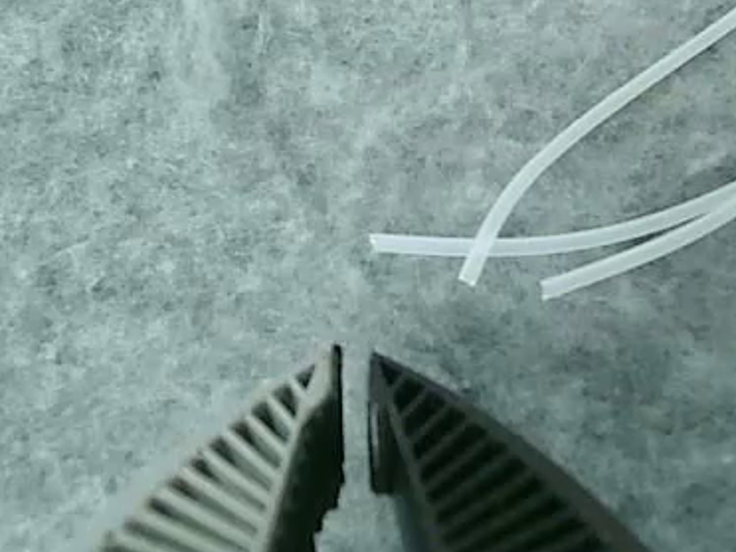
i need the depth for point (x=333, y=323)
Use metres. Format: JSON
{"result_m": 0.167}
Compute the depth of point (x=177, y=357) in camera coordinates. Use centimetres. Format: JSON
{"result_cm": 16.9}
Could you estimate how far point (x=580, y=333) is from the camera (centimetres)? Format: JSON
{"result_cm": 16.0}
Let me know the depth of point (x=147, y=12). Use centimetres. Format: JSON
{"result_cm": 18.7}
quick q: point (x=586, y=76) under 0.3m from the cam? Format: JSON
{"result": true}
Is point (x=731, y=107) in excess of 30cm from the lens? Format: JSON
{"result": false}
